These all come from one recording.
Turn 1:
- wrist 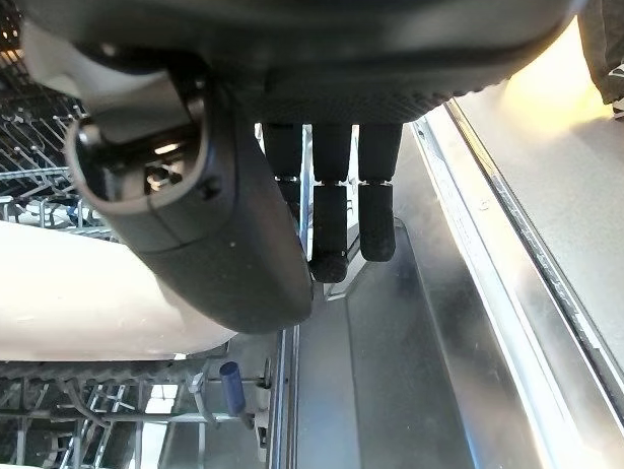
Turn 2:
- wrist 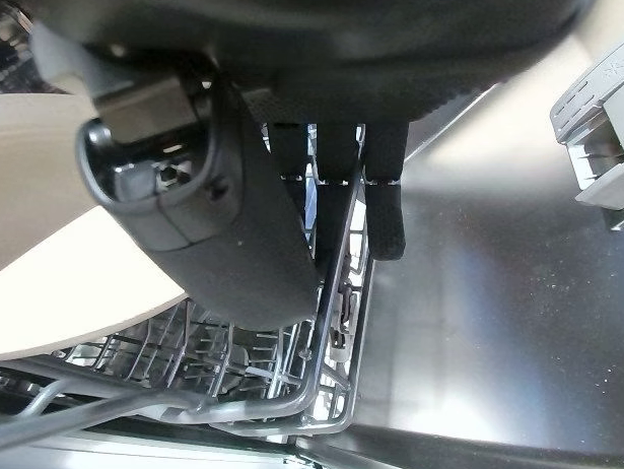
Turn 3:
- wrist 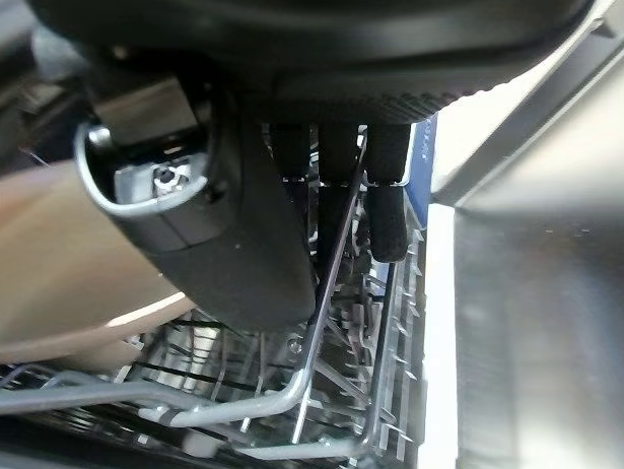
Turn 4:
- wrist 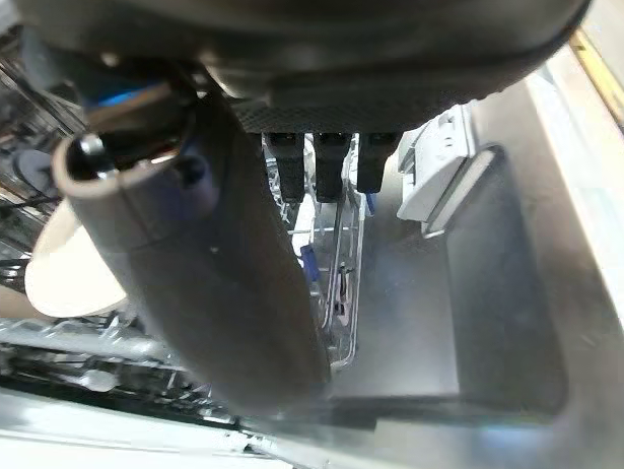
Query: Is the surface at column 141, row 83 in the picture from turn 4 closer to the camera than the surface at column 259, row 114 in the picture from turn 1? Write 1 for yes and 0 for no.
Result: 1
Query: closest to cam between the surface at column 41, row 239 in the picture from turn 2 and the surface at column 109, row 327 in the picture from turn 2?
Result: surface at column 109, row 327 in the picture from turn 2
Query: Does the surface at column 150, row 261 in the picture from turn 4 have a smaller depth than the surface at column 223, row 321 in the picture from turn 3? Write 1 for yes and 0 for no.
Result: 1
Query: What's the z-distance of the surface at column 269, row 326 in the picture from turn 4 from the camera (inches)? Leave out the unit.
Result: 2.9
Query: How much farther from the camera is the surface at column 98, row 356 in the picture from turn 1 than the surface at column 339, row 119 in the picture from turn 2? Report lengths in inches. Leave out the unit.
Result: 2.1
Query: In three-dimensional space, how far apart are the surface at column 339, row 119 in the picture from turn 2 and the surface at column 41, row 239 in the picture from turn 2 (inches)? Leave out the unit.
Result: 6.0
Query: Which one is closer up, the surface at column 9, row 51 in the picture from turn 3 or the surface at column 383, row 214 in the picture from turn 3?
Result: surface at column 9, row 51 in the picture from turn 3
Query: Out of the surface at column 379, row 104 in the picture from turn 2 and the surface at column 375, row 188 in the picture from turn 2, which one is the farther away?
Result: surface at column 375, row 188 in the picture from turn 2
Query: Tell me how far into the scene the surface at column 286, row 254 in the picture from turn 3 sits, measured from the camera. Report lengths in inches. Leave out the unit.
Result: 2.9
